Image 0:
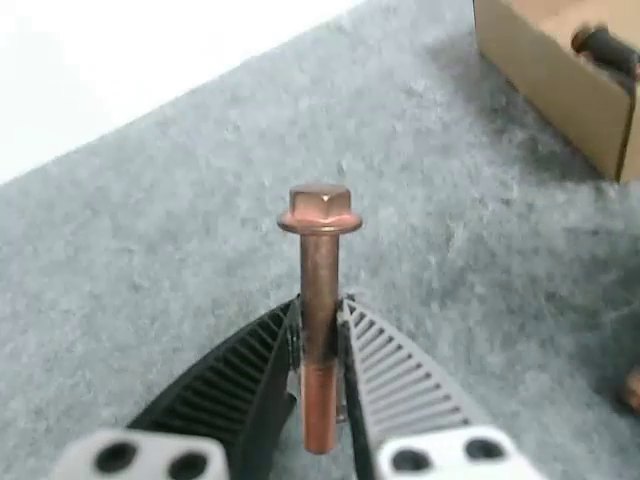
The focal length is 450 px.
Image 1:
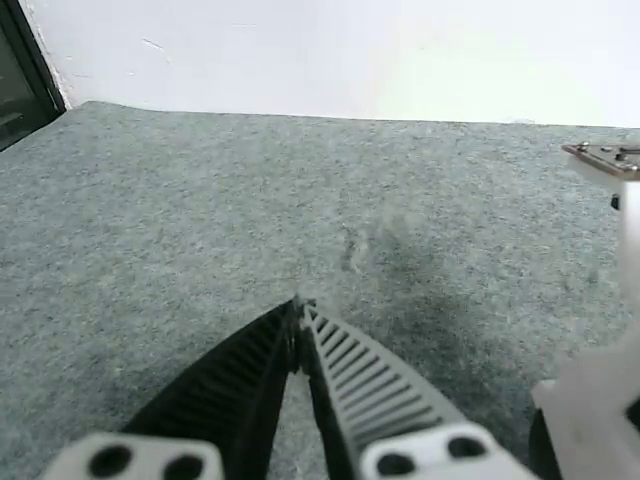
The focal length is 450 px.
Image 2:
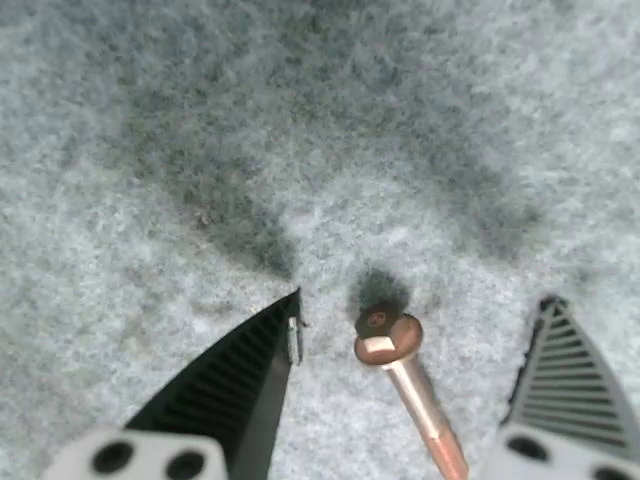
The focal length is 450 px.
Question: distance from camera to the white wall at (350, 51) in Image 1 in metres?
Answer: 0.419 meters, roughly.

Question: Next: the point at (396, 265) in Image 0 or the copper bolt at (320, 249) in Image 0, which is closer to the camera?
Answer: the copper bolt at (320, 249) in Image 0

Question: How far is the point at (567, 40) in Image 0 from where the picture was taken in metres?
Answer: Estimated at 0.287 meters.

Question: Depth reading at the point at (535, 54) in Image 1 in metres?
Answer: Roughly 0.382 meters from the viewpoint.

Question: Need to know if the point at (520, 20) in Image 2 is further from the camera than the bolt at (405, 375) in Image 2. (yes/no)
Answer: No.

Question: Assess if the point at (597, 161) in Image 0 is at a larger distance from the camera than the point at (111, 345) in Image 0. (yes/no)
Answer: No.

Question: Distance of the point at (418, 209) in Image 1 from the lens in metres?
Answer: Maybe 0.331 meters.

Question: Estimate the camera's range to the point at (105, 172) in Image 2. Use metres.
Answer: Its depth is about 0.122 meters.

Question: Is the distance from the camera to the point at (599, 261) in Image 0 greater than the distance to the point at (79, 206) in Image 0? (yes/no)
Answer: No.

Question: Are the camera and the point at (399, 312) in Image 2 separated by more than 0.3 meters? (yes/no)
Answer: No.

